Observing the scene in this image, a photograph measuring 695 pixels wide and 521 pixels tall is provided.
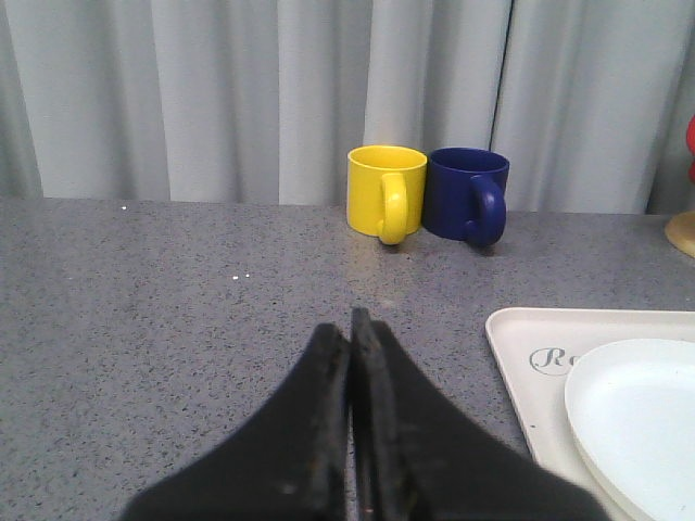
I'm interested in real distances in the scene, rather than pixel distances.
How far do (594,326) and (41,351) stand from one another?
43.7cm

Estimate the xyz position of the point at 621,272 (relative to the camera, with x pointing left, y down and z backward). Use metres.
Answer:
(-0.272, 0.036, -0.534)

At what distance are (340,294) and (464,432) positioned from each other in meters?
0.413

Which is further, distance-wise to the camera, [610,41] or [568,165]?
[568,165]

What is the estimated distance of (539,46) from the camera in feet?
1.901

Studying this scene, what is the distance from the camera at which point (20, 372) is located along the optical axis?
1.256ft

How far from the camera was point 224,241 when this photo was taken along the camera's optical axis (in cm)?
57.6

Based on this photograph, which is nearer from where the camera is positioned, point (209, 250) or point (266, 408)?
point (266, 408)

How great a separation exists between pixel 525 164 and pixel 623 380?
32.8 cm

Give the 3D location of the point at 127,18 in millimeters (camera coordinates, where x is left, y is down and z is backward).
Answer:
(249, -245, -605)

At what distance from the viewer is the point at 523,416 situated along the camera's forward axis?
13.46 inches

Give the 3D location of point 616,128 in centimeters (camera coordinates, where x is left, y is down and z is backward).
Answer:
(-31.1, -12.5, -62.4)

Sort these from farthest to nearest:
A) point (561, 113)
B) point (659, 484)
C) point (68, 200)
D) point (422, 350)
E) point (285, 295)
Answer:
point (68, 200)
point (561, 113)
point (285, 295)
point (422, 350)
point (659, 484)

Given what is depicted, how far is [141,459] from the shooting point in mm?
317

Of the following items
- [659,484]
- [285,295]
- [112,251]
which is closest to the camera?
[659,484]

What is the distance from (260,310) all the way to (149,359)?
98 millimetres

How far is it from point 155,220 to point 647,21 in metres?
0.584

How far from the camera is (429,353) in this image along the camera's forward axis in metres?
0.411

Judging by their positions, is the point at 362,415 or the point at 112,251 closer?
the point at 362,415

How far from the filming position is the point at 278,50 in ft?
1.960

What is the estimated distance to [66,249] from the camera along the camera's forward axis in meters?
0.553

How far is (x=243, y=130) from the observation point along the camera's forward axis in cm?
65.5

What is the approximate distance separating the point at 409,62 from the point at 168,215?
331 millimetres
